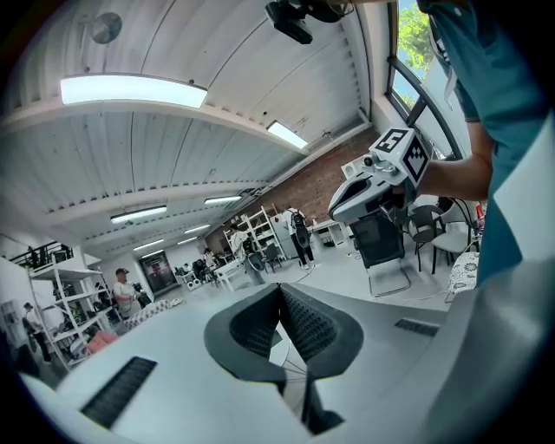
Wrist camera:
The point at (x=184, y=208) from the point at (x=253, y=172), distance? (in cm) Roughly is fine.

approximately 347 centimeters

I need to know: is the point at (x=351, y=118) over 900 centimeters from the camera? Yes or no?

no

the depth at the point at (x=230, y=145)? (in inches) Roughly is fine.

approximately 119 inches

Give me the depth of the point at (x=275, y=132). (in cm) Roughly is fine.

approximately 253 centimeters

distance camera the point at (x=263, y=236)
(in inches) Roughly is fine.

approximately 262 inches

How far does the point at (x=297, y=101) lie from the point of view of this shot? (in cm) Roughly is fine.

approximately 238 centimeters

